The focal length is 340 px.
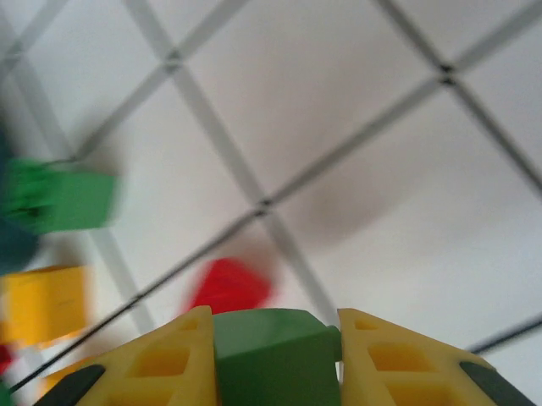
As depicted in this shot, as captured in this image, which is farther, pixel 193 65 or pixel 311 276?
pixel 193 65

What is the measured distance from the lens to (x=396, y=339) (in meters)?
0.07

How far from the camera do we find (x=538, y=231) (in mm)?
126

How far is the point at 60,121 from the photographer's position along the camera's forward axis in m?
0.22

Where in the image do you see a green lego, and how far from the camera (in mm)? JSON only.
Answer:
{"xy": [275, 359], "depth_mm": 69}

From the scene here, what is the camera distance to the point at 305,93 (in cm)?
16.0

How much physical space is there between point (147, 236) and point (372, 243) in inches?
4.91

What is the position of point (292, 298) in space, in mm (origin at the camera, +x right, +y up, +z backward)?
(11, -44, -161)

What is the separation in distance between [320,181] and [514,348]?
0.334 feet

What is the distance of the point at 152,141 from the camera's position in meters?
0.19

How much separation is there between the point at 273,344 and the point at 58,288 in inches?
6.89

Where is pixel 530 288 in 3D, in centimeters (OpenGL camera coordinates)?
(10.0, -3.1, -12.7)

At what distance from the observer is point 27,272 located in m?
0.19

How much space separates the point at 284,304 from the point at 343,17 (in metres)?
0.14

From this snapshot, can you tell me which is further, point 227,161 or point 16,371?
point 16,371

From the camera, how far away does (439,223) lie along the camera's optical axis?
0.14 meters

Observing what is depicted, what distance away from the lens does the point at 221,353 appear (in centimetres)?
6.8

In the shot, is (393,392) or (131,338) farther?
(131,338)
